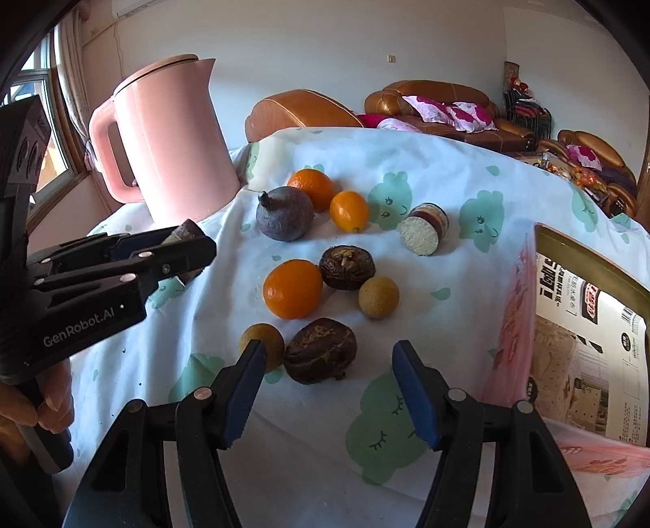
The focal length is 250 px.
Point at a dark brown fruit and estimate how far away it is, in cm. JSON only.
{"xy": [319, 352], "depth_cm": 11.3}
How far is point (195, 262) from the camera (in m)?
0.128
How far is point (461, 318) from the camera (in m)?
0.143
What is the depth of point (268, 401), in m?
0.124
